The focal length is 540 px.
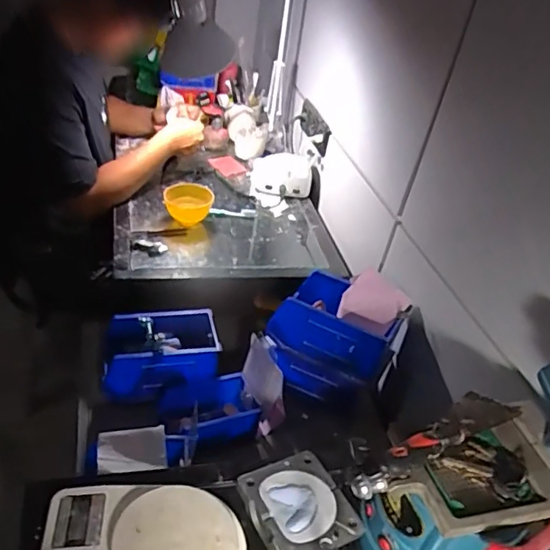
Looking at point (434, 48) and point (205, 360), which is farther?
point (434, 48)

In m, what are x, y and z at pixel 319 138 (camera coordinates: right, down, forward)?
(0.104, -0.327, 1.379)

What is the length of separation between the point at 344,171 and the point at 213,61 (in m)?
0.452

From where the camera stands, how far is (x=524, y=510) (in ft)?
1.794

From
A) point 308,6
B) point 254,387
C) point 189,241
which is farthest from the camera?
point 308,6

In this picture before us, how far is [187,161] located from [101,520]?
3.273ft

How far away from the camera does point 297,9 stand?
1342mm

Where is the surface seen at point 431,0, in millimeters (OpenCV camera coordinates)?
(361, -638, 1385)

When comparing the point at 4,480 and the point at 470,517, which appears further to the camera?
the point at 4,480

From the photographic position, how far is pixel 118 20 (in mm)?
1244

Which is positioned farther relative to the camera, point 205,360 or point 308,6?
point 308,6

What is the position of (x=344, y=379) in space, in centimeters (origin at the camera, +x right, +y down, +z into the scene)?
(12.8, 19.5, 99.5)

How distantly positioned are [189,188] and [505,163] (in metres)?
0.649

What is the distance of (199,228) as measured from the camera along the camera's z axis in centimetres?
123.4

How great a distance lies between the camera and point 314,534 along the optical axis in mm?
614

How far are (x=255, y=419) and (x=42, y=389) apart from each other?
3.612 ft

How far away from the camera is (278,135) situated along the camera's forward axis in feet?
5.143

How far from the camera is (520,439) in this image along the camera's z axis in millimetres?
626

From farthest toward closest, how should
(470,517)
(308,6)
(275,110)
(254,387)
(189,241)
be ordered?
(275,110) → (308,6) → (189,241) → (254,387) → (470,517)

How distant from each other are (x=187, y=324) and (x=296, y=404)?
267 mm

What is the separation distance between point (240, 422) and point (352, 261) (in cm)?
81.4

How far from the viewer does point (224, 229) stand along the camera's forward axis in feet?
4.063

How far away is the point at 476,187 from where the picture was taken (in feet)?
3.373
